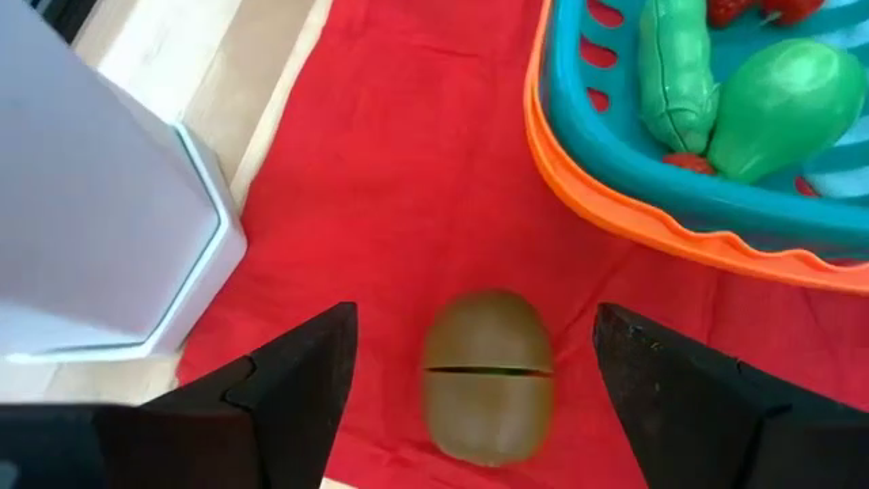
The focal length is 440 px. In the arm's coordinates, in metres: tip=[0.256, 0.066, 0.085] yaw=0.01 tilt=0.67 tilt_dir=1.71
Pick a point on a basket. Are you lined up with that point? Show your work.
Basket: at (797, 228)
Going straight down, the gripper lands at: (482, 344)
Offset right in the picture: about 0.083 m
Offset up in the picture: about 0.024 m
Picture right, in the arm's axes = (cos(yaw), sin(yaw)) = (cos(0.01), sin(0.01)) = (1.000, 0.010)
Picture up, in the arm's axes = (-sin(yaw), cos(yaw)) = (-0.010, 1.000)
Move = offset right * picture right + offset up * picture up = 0.083 * (1.000, 0.010) + 0.024 * (-0.010, 1.000) = (0.083, 0.025) m
Goal = tip + move = (0.256, 0.066) + (0.083, 0.025) = (0.339, 0.091) m
Distance to move = sqrt(0.083^2 + 0.025^2) = 0.087 m
Lined up (within 0.02 m)? 0.087 >= 0.02, so no
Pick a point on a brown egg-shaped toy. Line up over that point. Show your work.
Brown egg-shaped toy: at (486, 364)
Going straight down, the gripper lands at: (482, 344)
Offset right in the picture: about 0.001 m
Offset up in the picture: about -0.006 m
Picture right, in the arm's axes = (cos(yaw), sin(yaw)) = (cos(0.01), sin(0.01)) = (1.000, 0.010)
Picture up, in the arm's axes = (-sin(yaw), cos(yaw)) = (-0.010, 1.000)
Move = offset right * picture right + offset up * picture up = 0.001 * (1.000, 0.010) + (-0.006) * (-0.010, 1.000) = (0.001, -0.006) m
Goal = tip + move = (0.256, 0.066) + (0.001, -0.006) = (0.257, 0.060) m
Distance to move = sqrt(0.001^2 + (-0.006)^2) = 0.006 m
Already lined up (within 0.02 m)? 0.006 < 0.02, so yes
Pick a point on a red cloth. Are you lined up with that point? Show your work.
Red cloth: at (405, 215)
Going straight down, the gripper lands at: (482, 344)
Offset right in the picture: about -0.035 m
Offset up in the picture: about 0.065 m
Picture right, in the arm's axes = (cos(yaw), sin(yaw)) = (cos(0.01), sin(0.01)) = (1.000, 0.010)
Picture up, in the arm's axes = (-sin(yaw), cos(yaw)) = (-0.010, 1.000)
Move = offset right * picture right + offset up * picture up = -0.035 * (1.000, 0.010) + 0.065 * (-0.010, 1.000) = (-0.036, 0.065) m
Goal = tip + move = (0.256, 0.066) + (-0.036, 0.065) = (0.220, 0.131) m
Distance to move = sqrt((-0.036)^2 + 0.065^2) = 0.074 m
Lined up (within 0.02 m)? 0.074 >= 0.02, so no
